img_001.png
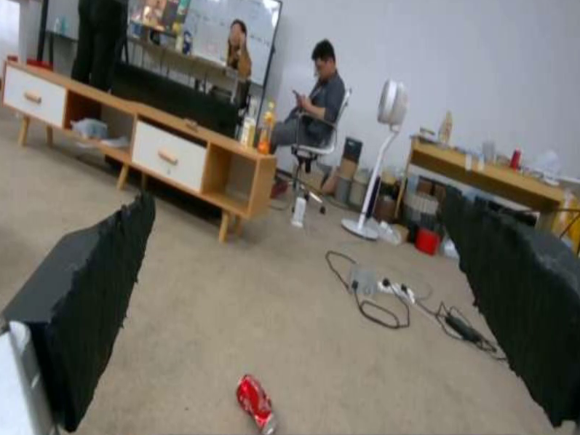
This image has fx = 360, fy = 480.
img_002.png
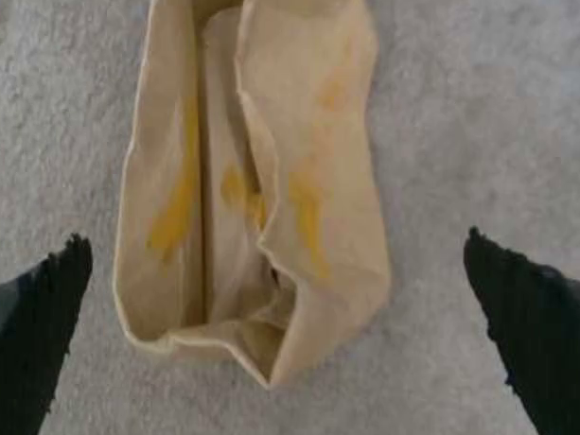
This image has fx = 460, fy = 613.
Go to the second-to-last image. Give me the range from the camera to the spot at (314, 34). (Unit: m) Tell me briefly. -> Somewhere near 4.53 meters.
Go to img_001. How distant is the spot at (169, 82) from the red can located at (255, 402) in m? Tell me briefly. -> Around 1.70 meters, point to point.
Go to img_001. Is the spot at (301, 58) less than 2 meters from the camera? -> No.
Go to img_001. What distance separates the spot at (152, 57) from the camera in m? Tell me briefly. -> Looks like 3.35 meters.
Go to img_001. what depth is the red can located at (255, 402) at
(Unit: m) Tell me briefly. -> 0.88 meters.
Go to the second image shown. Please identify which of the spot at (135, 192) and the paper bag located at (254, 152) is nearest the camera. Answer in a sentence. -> The spot at (135, 192) sits closer.
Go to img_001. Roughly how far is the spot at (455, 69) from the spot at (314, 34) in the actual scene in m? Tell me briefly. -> Roughly 1.71 meters.
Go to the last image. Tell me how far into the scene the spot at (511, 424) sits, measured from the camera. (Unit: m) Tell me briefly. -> Estimated at 0.24 meters.
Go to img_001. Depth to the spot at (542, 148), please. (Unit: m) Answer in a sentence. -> It's about 4.01 meters away.
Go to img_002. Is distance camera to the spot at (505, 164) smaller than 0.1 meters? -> No.
